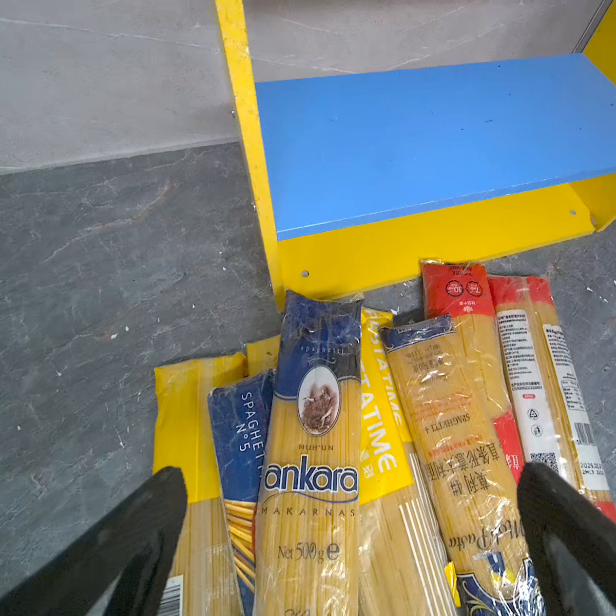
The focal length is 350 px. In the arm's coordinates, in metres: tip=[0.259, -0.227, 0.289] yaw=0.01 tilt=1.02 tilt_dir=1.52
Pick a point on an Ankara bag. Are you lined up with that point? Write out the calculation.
Ankara bag: pixel (314, 404)
Spot straight below the gripper: (326, 509)
Error right in the picture ≈ -0.012 m
Error up in the picture ≈ 0.074 m
Picture right, in the arm's axes = (cos(yaw), sin(yaw)) = (cos(0.01), sin(0.01)) = (1.000, 0.010)
Picture up, in the arm's axes = (-sin(yaw), cos(yaw)) = (-0.010, 1.000)
Move = error right × picture right + error up × picture up = -0.012 × (1.000, 0.010) + 0.074 × (-0.010, 1.000) = (-0.013, 0.074) m
New position = tip + move = (0.259, -0.227) + (-0.013, 0.074) = (0.246, -0.153) m
Length of the move = √((-0.013)² + 0.074²) = 0.075 m
Lined up (within 0.02 m)? 0.075 ≥ 0.02, so no
